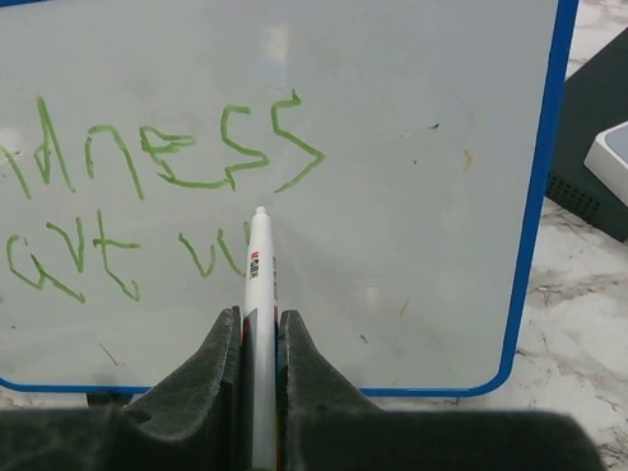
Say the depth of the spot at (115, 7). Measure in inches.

About 6.6 in.

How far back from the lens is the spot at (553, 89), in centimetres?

17.1 cm or so.

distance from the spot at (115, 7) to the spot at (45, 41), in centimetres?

Looks like 3.1 cm.

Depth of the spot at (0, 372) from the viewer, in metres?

0.286 m.

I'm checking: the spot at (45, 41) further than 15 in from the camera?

Nope

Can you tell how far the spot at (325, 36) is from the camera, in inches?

The depth is 6.6 in.

